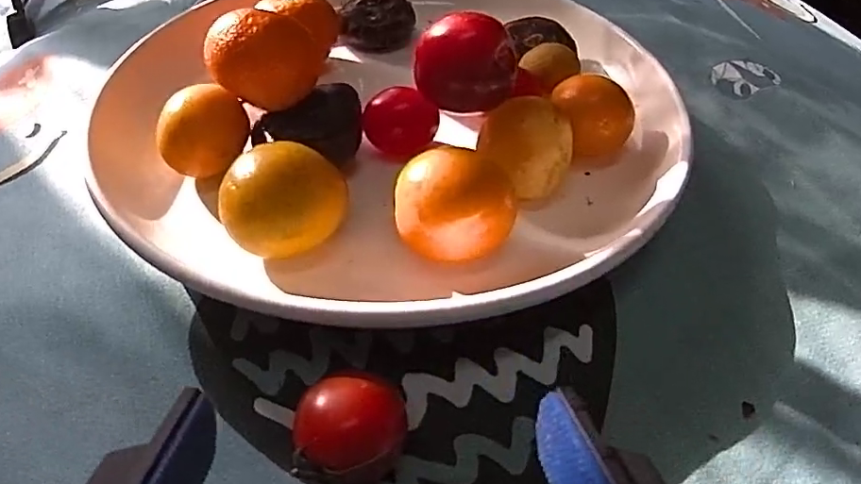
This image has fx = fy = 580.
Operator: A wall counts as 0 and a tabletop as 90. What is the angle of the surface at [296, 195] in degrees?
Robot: 40
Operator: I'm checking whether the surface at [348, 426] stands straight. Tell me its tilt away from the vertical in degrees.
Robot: 68
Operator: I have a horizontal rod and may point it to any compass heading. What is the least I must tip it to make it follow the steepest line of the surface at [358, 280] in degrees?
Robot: 5
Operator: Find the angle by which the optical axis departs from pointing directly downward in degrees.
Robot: 43
